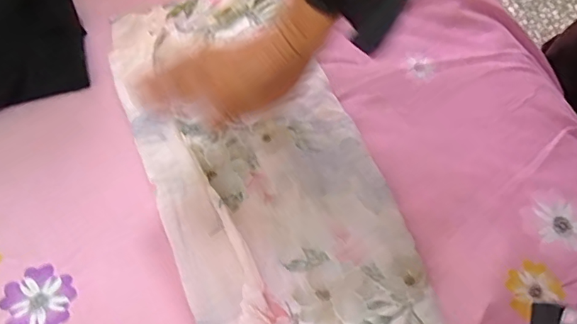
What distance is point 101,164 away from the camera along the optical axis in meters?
0.49

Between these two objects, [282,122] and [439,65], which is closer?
[282,122]

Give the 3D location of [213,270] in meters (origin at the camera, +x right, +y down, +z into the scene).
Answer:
(-0.069, 0.100, 0.447)

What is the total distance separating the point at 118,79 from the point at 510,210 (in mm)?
420

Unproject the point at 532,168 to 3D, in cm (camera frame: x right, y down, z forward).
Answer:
(24.7, 0.6, 50.9)

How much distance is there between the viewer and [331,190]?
0.47 metres

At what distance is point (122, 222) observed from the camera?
46.8 cm

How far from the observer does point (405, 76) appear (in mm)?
541

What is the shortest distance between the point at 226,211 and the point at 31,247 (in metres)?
0.19

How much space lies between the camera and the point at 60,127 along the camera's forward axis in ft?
1.65

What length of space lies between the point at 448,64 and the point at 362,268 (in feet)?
0.85

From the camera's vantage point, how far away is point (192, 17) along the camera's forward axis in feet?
1.75

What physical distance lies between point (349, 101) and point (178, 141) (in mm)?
185

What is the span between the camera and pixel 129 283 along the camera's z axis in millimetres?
442

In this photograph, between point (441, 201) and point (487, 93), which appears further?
point (487, 93)

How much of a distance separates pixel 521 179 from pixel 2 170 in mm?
523

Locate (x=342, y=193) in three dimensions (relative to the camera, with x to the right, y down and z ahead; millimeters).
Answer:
(51, 30, 468)

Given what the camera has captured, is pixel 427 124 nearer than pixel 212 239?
No

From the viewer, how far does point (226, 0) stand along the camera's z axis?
0.53m

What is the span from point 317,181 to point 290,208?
37 millimetres

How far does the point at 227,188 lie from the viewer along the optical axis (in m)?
0.48
